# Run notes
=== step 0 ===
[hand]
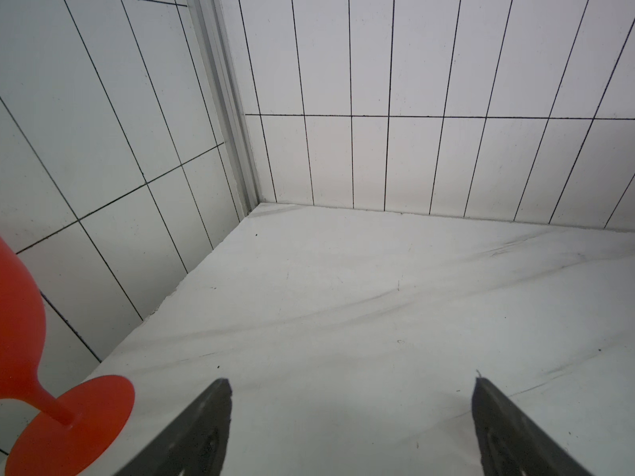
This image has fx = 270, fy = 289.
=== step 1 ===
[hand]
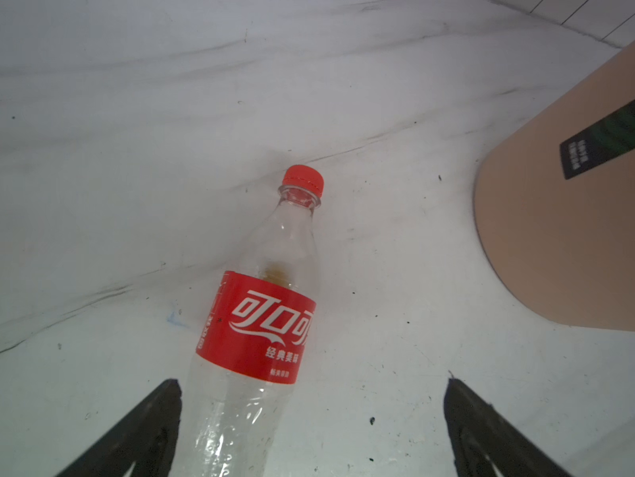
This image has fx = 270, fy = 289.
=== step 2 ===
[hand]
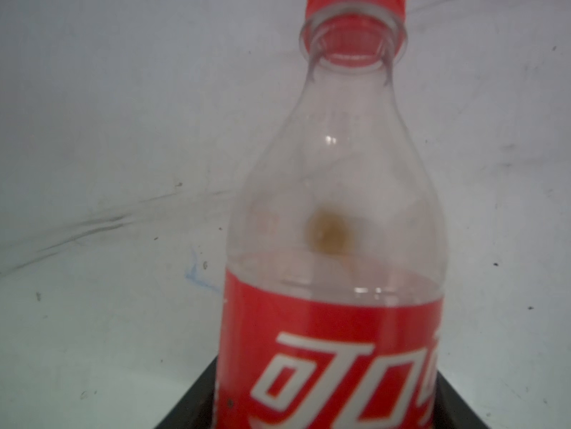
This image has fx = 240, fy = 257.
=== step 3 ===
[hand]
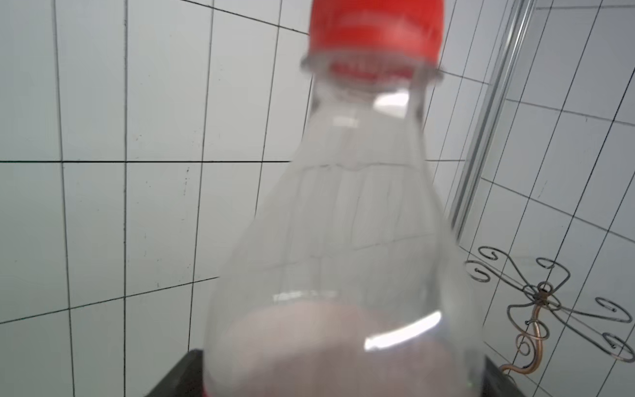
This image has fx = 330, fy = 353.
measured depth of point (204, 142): 15 inches
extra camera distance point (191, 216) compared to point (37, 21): 6 inches
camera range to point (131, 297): 16 inches
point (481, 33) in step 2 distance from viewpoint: 4 inches
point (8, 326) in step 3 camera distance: 14 inches
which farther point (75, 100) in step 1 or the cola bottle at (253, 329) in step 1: point (75, 100) in step 1
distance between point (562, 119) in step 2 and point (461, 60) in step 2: 2 inches
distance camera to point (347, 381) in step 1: 8 inches
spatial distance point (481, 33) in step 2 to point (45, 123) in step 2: 7 inches
